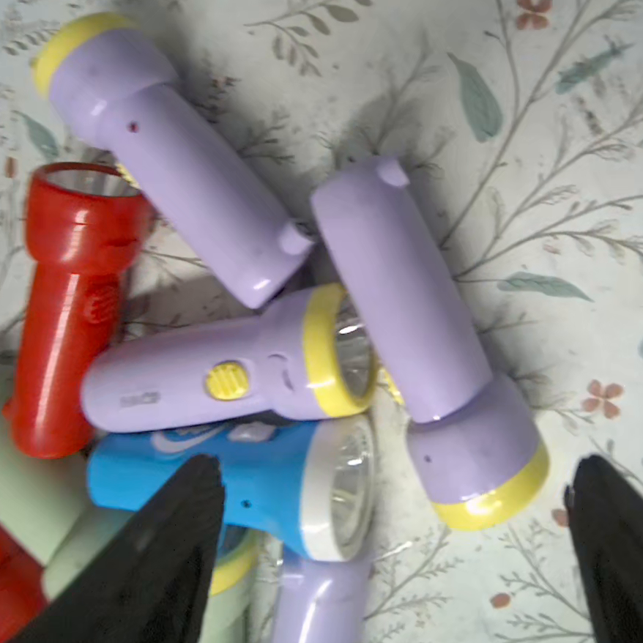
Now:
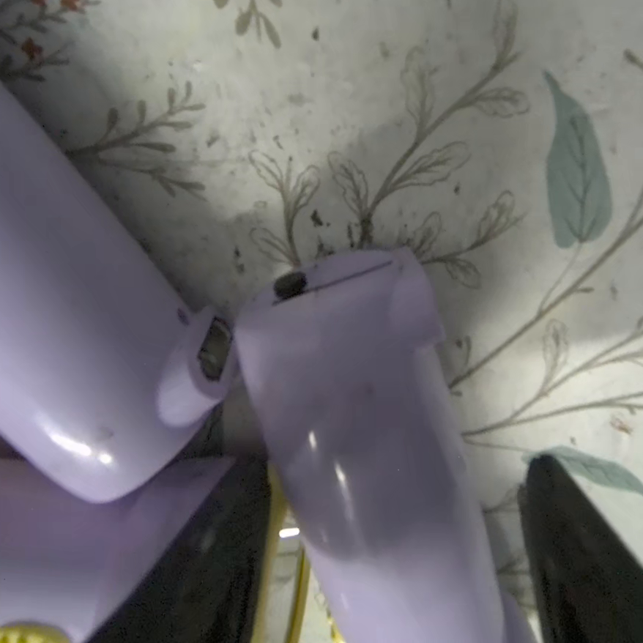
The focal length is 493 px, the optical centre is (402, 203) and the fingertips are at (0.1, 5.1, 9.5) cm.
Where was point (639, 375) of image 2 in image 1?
[551, 211]
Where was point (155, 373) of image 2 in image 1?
[277, 231]
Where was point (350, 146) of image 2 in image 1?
[360, 115]
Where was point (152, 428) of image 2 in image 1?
[279, 254]
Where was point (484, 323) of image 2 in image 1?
[451, 199]
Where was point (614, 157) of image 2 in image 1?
[494, 85]
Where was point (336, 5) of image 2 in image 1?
[343, 50]
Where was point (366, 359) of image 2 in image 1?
[368, 187]
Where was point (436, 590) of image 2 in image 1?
[428, 311]
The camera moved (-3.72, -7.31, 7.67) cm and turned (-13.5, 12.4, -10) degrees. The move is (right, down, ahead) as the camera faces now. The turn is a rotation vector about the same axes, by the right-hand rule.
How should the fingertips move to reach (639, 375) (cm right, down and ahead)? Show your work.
In image 1: (551, 211)
Lens distortion: small
Without the rotation = (551, 211) rotated by (13.5, -12.4, 10) degrees = (448, 112)
Parallax in y = 112 - 375 = -263 px
Pixels from centre = 112 - 203 = -91 px
Depth = (focal length × move down - pixels from centre × move ahead) / parallax = (493 × (-7.31) - (-91) × 7.67) / (-263) = (-3603.83 - (-697.97)) / (-263) = -2905.86 / (-263) = 11.0 cm
Right of the camera ≈ 5.3 cm
Down from the camera ≈ 3.6 cm
From the fingertips = (right, down, depth) - fingertips = (5.3, 3.6, 11.0) - (0.1, 5.1, 9.5) = (5.2, -1.5, 1.5) cm
Between the fingers? no
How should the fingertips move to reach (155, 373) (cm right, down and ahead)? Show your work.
In image 1: (277, 231)
Lens distortion: small
Without the rotation = (277, 231) rotated by (13.5, -12.4, 10) degrees = (158, 76)
Parallax in y = 76 - 373 = -297 px
Pixels from centre = 76 - 203 = -127 px
Depth = (focal length × move down - pixels from centre × move ahead) / parallax = (493 × (-7.31) - (-127) × 7.67) / (-297) = (-3603.83 - (-974.09)) / (-297) = -2629.74 / (-297) = 8.9 cm
Right of the camera ≈ -4.4 cm
Down from the camera ≈ 2.9 cm
From the fingertips = (right, down, depth) - fingertips = (-4.4, 2.9, 8.9) - (0.1, 5.1, 9.5) = (-4.5, -2.2, -0.6) cm
Between the fingers? no
